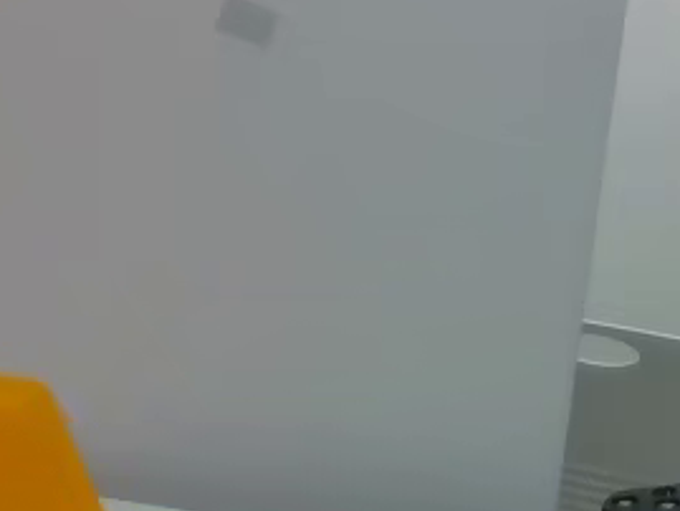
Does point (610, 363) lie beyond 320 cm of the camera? No.
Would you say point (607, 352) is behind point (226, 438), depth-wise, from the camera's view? Yes.
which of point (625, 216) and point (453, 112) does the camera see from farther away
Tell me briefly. I'd go with point (625, 216).
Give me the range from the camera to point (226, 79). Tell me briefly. Roughly 84.9 cm.
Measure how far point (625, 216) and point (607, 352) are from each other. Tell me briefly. It's about 105.8 cm.
